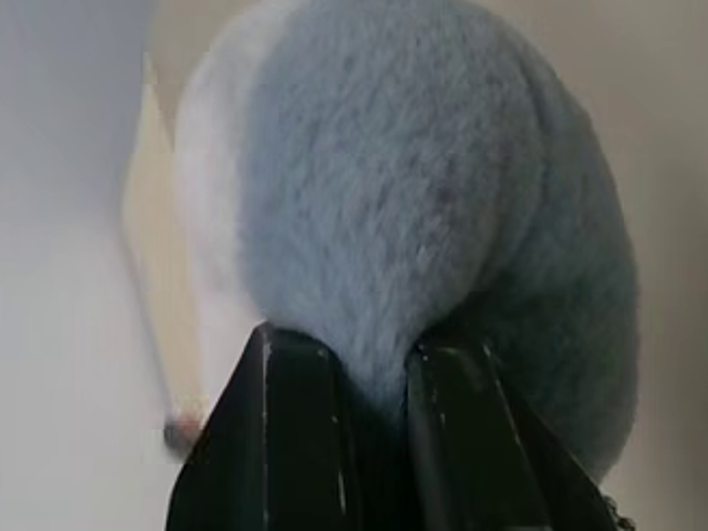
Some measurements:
**The grey plush toy at (x=419, y=171) — depth? Use inches. Roughly is fine. Write numbers in words.**
three inches

**How far off is the spot at pixel (x=298, y=411) from whoever took this picture? Use inches. Roughly is fine. Write numbers in words.**
three inches

**Find out if the spot at pixel (x=523, y=445) is farther than 6.7 inches from the camera**
no

**does the camera sit more than 2 inches from the spot at pixel (x=486, y=219)**
yes

**the camera and the spot at pixel (x=450, y=344) less than 1.4 inches apart?**
no

**Tell me the distance from the viewpoint to the spot at pixel (x=491, y=268). Use inches. Roughly is fine. Write numbers in words.**
four inches

**Depth reading at the spot at pixel (x=450, y=115)? Use inches. Roughly is fine. Write numbers in words.**
three inches

